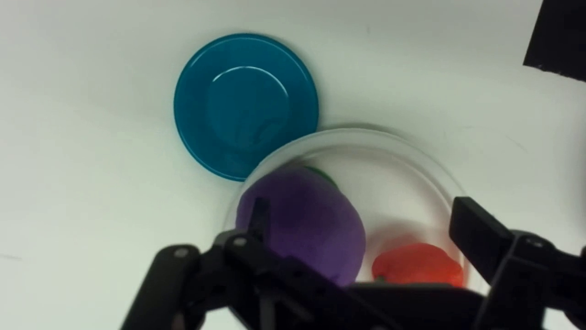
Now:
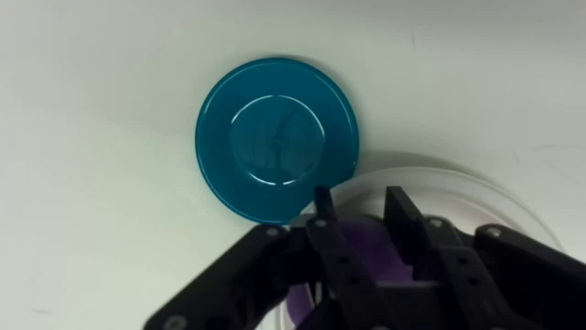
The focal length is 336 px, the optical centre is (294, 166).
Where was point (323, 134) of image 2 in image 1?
[288, 100]
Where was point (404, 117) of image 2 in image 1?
[356, 89]
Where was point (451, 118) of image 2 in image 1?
[394, 92]
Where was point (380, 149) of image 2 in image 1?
[336, 116]
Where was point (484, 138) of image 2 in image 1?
[419, 110]
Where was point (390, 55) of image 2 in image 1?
[346, 36]
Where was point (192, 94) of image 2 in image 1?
[173, 61]
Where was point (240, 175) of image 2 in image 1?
[214, 134]
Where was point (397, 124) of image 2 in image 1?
[350, 96]
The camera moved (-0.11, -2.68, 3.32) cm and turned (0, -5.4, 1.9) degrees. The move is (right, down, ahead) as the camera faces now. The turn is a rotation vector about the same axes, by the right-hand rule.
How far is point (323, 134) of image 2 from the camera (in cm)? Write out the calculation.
Same point in image 1: (288, 100)
Lens distortion: small
Corrected for the turn = (288, 100) rotated by (0, 5.4, -1.9) degrees = (318, 100)
Shift in y = 100 - 134 = -34 px
Pixels from centre = 100 - 166 = -66 px
Depth = (focal length * move down - pixels from centre * move ahead) / shift = (336 * (-2.68) - (-66) * 3.32) / (-34) = (-900.48 - (-219.12)) / (-34) = -681.36 / (-34) = 20.0 cm
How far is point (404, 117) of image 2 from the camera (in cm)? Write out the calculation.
Same point in image 1: (356, 89)
Lens distortion: small
Corrected for the turn = (356, 89) rotated by (0, 5.4, -1.9) degrees = (387, 85)
Shift in y = 85 - 117 = -32 px
Pixels from centre = 85 - 166 = -81 px
Depth = (focal length * move down - pixels from centre * move ahead) / shift = (336 * (-2.68) - (-81) * 3.32) / (-32) = (-900.48 - (-268.92)) / (-32) = -631.56 / (-32) = 19.7 cm
